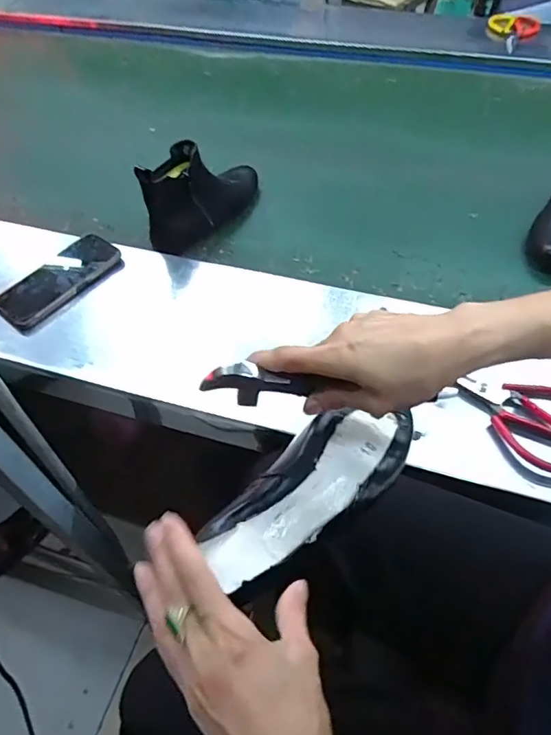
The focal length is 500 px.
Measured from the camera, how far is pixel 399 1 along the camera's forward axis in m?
1.69

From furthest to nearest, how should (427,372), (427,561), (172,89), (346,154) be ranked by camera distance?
(172,89) → (346,154) → (427,561) → (427,372)

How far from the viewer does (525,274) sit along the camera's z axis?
0.71m

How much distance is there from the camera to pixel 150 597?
1.033ft

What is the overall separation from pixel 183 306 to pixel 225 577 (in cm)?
40.9

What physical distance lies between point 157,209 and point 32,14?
1.07m

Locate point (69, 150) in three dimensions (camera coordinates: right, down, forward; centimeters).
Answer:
(-37.8, -39.8, 91.7)

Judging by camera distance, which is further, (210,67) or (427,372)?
(210,67)

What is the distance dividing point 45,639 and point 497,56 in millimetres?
1630

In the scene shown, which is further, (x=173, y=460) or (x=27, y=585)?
(x=27, y=585)

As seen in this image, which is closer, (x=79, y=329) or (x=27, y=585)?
(x=79, y=329)

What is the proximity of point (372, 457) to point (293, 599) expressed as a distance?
12.3cm

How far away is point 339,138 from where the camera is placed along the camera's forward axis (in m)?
0.97

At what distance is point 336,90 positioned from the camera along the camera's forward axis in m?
1.06

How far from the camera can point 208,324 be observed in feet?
2.11

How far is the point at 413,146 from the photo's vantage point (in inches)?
38.13

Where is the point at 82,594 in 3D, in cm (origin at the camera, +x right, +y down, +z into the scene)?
(-46.0, 54.0, 119.8)

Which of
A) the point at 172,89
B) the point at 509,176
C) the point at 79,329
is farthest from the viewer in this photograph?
the point at 172,89

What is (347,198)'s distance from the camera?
2.813ft

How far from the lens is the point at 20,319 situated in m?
0.66

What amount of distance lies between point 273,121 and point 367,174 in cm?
22.7

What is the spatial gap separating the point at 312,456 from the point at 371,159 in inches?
29.12

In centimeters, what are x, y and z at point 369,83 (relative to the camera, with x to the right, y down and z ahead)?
(20.3, -61.0, 107.0)
